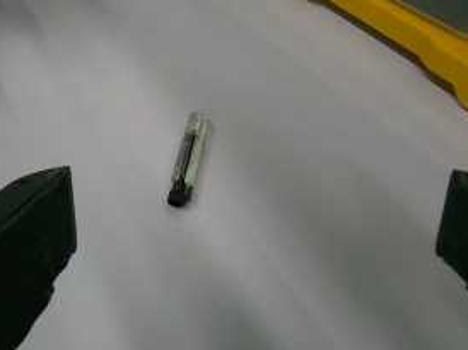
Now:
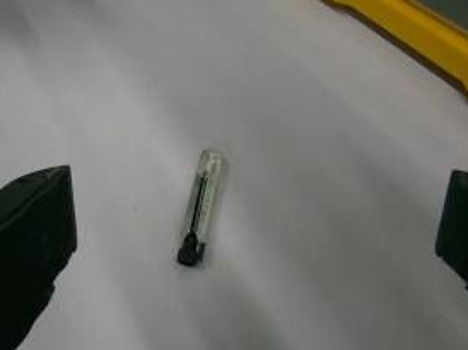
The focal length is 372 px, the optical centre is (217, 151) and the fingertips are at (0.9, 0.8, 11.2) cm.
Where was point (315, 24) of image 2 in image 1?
[292, 14]
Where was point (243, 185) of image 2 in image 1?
[227, 145]
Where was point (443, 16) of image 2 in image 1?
[401, 0]
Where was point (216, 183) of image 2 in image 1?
[202, 139]
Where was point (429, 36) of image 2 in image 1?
[390, 18]
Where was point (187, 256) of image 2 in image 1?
[176, 197]
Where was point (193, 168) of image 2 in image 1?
[183, 128]
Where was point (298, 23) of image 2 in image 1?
[277, 12]
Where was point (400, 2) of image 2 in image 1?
out of view
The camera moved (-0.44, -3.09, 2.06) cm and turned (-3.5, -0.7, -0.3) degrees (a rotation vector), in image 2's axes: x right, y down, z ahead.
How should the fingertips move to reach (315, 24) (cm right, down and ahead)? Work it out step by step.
Same point in image 1: (292, 14)
Lens distortion: small
Corrected for the turn = (292, 14) rotated by (3.5, 0.7, 0.3) degrees = (299, -12)
Disparity in y = -12 - 24 = -36 px
Pixels from centre = -12 - 151 = -163 px
Depth = (focal length * move down - pixels from centre * move ahead) / disparity = (372 * (-3.09) - (-163) * 2.06) / (-36) = (-1149.48 - (-335.78)) / (-36) = -813.7 / (-36) = 22.6 cm
Right of the camera = (x - centre x) * depth / focal length = (315 - 217) * 22.6 / 372 = 6.0 cm
Down from the camera = (y - centre y) * depth / focal length = (24 - 151) * 22.6 / 372 = -7.7 cm
Offset = (right, down, depth) - fingertips = (6.0, -7.7, 22.6) - (0.9, 0.8, 11.2) = (5.1, -8.5, 11.4) cm
Between the fingers? no
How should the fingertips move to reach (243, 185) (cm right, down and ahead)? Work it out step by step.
Same point in image 1: (227, 145)
Lens distortion: small
Corrected for the turn = (227, 145) rotated by (3.5, 0.7, 0.3) degrees = (232, 122)
Disparity in y = 122 - 185 = -63 px
Pixels from centre = 122 - 151 = -29 px
Depth = (focal length * move down - pixels from centre * move ahead) / disparity = (372 * (-3.09) - (-29) * 2.06) / (-63) = (-1149.48 - (-59.74)) / (-63) = -1089.74 / (-63) = 17.3 cm
Right of the camera = (x - centre x) * depth / focal length = (243 - 217) * 17.3 / 372 = 1.2 cm
Down from the camera = (y - centre y) * depth / focal length = (185 - 151) * 17.3 / 372 = 1.6 cm
Offset = (right, down, depth) - fingertips = (1.2, 1.6, 17.3) - (0.9, 0.8, 11.2) = (0.3, 0.8, 6.1) cm
Between the fingers? no
